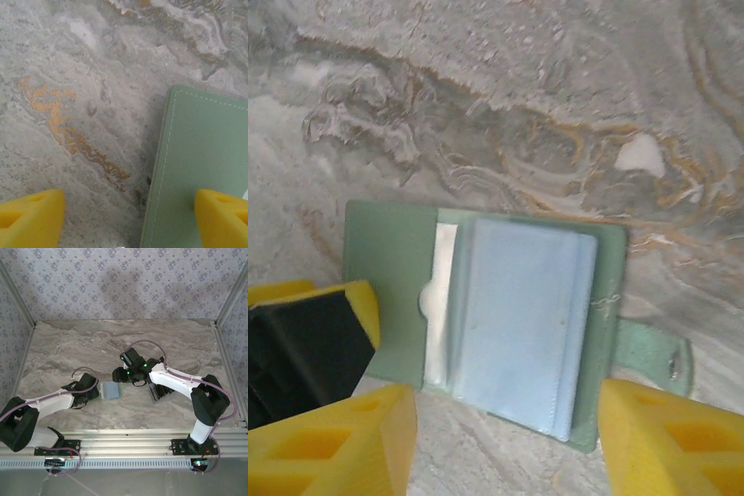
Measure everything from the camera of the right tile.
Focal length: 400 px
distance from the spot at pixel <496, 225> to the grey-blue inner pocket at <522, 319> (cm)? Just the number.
5.0

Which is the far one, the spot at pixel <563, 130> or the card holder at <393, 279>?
card holder at <393, 279>

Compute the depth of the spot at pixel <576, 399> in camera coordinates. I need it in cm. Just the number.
19.2

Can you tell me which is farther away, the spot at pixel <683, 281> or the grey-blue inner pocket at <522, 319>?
grey-blue inner pocket at <522, 319>

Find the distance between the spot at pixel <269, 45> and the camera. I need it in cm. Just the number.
29.4

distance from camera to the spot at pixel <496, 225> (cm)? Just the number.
21.0

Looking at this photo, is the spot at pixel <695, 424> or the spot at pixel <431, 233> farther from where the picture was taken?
spot at pixel <431, 233>

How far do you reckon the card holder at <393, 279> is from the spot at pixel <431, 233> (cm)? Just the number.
4.0

